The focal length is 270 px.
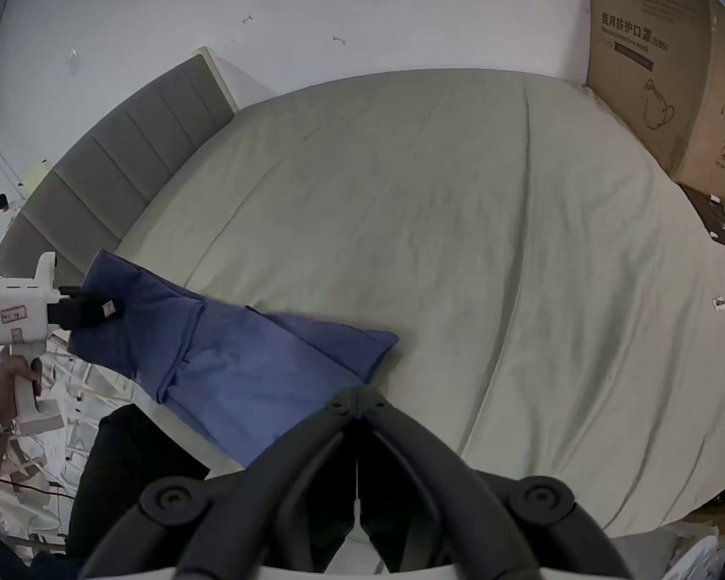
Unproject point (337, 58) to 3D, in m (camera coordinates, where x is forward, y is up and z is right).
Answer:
(0.762, 0.887, -0.090)

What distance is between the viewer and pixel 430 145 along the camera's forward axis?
430 mm

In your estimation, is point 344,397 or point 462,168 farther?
point 462,168

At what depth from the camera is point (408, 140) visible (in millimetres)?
454

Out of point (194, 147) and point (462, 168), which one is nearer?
point (462, 168)

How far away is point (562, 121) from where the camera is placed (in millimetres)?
410

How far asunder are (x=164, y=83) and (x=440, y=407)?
1254 mm

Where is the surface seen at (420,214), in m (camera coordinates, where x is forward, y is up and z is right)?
(0.347, 0.102, 0.079)

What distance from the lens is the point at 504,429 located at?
19.6 centimetres

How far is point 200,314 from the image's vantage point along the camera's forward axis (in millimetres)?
333

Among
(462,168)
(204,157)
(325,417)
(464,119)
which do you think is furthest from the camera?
(204,157)

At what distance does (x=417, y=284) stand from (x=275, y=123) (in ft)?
2.388

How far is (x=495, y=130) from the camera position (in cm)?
42.2

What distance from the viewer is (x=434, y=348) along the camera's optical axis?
0.832 ft

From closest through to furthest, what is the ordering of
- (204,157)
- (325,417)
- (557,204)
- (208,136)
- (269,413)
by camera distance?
(325,417)
(269,413)
(557,204)
(204,157)
(208,136)

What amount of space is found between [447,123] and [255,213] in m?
0.428

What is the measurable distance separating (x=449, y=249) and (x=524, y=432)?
216 mm

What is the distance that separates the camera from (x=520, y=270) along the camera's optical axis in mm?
270

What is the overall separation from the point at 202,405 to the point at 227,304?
14.6 centimetres

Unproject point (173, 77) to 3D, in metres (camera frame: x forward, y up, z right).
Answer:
(0.622, 0.821, -0.730)

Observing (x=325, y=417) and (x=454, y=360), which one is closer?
(x=325, y=417)

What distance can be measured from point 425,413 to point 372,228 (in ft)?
0.785

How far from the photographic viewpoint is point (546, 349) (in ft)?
0.723
